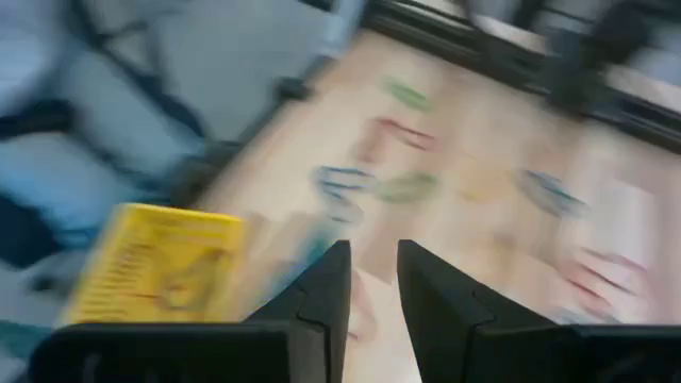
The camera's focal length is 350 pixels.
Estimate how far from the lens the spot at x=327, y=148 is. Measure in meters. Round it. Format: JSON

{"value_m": 0.46}

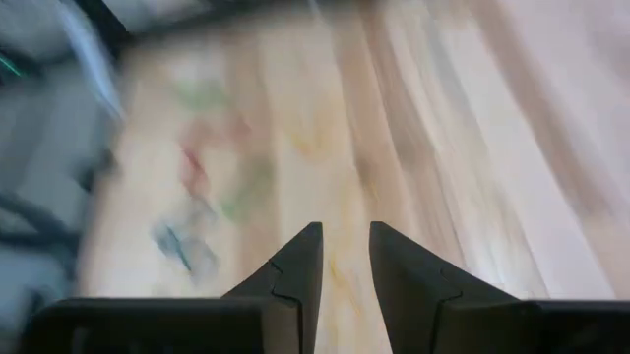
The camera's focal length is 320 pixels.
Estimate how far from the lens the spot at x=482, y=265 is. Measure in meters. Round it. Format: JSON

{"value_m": 0.27}

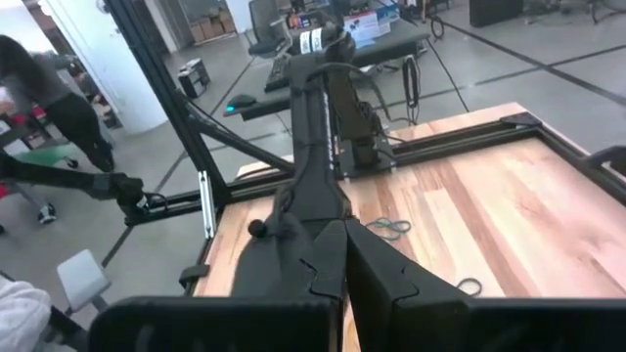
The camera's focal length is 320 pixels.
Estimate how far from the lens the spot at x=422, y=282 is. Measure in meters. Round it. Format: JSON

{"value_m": 0.06}

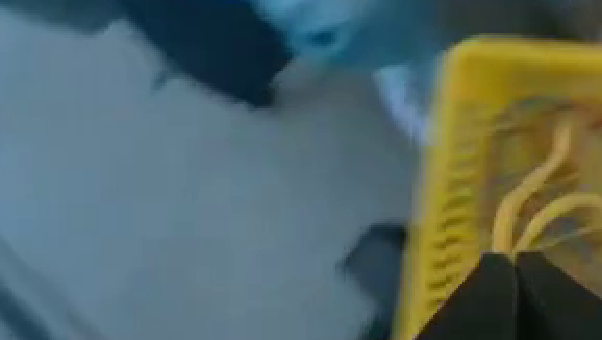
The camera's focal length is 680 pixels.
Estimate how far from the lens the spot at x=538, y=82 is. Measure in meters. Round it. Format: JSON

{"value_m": 0.23}

